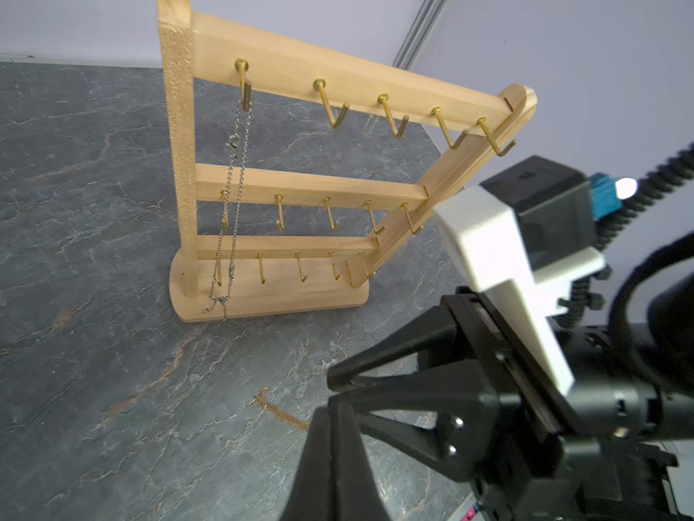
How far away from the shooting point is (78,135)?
35.2 centimetres

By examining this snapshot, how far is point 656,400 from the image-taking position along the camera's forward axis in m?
0.136

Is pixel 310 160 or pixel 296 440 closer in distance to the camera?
pixel 296 440

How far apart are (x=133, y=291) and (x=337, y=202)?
24.5 cm

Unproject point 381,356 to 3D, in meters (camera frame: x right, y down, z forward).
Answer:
(0.018, 0.050, 0.165)

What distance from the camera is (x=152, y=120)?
0.407 m

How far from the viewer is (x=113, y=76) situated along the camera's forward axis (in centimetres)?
41.3

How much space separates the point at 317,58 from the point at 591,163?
58.8 centimetres

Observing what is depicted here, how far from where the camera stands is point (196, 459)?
268 millimetres

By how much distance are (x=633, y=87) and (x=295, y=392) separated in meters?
0.650

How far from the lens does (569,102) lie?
54.2 centimetres

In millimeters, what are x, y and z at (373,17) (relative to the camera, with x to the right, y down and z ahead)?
(55, -490, 630)

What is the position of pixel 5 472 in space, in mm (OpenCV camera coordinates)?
(-272, 157, 214)

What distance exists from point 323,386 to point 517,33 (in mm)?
686

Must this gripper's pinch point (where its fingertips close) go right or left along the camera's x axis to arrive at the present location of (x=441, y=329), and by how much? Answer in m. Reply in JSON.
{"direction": "right", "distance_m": 0.057}

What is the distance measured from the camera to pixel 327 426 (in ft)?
0.272

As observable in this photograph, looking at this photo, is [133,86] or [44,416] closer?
[44,416]

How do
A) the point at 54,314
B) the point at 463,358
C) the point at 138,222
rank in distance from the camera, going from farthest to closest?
1. the point at 138,222
2. the point at 54,314
3. the point at 463,358

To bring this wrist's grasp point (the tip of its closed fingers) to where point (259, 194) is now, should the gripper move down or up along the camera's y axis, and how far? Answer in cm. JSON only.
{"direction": "up", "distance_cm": 9.6}

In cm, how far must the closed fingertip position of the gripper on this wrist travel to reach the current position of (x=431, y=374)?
6.2

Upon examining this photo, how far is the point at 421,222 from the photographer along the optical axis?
0.970 feet

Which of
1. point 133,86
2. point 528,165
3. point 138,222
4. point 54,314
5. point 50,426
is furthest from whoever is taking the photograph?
point 133,86

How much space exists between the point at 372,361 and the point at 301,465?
0.328 feet

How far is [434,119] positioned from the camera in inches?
7.71

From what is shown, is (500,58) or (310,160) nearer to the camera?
(310,160)

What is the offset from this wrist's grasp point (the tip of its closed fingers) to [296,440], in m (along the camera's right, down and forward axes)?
(-0.047, 0.131, 0.215)

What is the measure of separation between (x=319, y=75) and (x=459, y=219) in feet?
0.337
